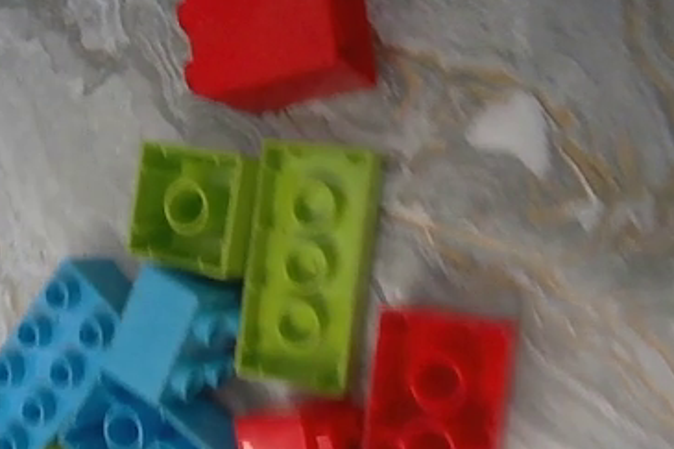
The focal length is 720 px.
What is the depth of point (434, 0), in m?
0.190
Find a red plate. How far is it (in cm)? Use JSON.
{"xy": [434, 444], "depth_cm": 17.2}
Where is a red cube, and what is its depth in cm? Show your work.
Pixel: (277, 23)
Endpoints: (191, 47), (367, 4)
Size in pixels = √((367 - 191)² + (47 - 4)²) = 181 px
Real size ≈ 4.7 cm
Distance from the camera = focal length × real size / size in pixels = 720 × 4.7 / 181 = 18.7 cm
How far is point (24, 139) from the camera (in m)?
0.240
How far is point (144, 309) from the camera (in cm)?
18.7
